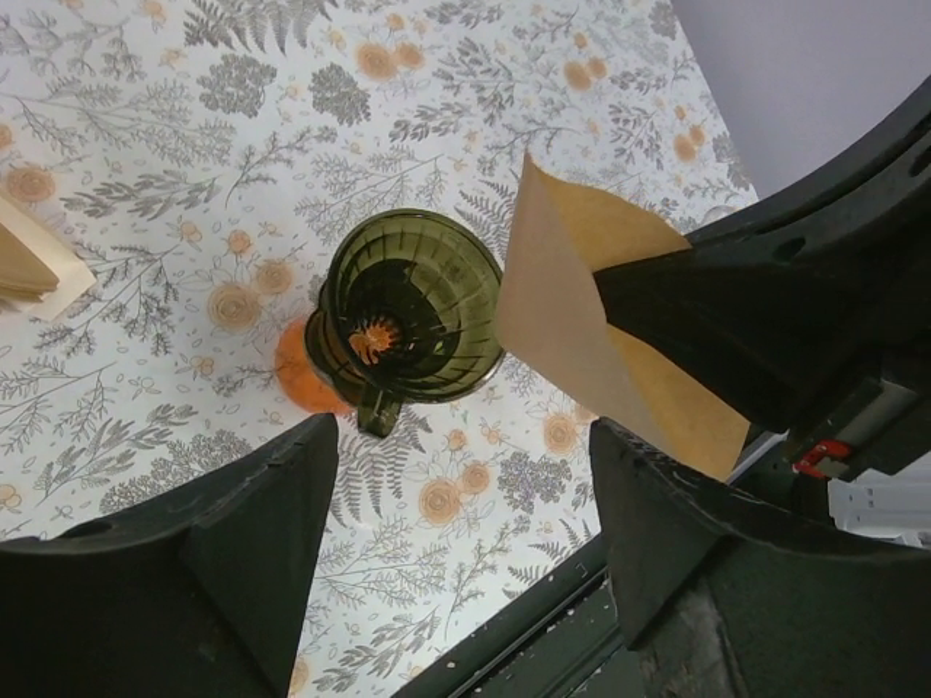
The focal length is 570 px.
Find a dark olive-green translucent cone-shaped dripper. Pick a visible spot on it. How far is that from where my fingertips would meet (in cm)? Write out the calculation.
Where the fingertips would meet: pixel (460, 428), depth ≈ 14.9 cm
Dark olive-green translucent cone-shaped dripper: pixel (399, 333), depth ≈ 37.0 cm
Forward = object depth − fingertip depth = 37.0 − 14.9 = 22.1 cm
Right of the fingertips ≈ -4.2 cm
Down from the fingertips ≈ -3.3 cm
Total distance = √(forward² + right² + down²) = √(22.1² + (-4.2)² + (-3.3)²) = 22.7 cm
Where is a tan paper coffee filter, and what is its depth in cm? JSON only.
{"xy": [573, 231], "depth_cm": 17.3}
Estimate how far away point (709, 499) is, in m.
0.089
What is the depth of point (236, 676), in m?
0.086
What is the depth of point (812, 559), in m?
0.054
